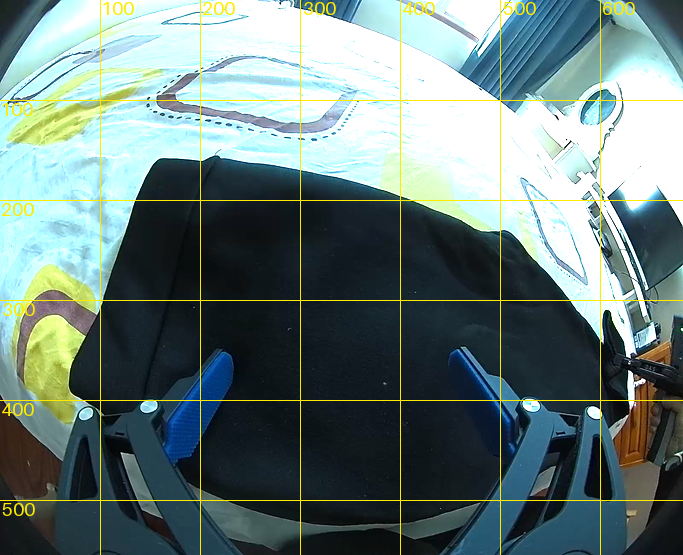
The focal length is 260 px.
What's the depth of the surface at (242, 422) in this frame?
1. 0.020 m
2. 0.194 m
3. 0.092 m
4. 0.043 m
3
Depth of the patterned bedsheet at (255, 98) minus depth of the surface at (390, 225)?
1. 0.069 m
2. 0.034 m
1
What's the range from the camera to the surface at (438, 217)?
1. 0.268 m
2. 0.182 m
2
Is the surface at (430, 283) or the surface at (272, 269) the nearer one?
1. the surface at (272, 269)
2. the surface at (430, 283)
1
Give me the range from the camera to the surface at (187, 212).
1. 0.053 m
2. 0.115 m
2
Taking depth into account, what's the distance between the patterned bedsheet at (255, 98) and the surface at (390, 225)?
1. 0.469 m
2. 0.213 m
2
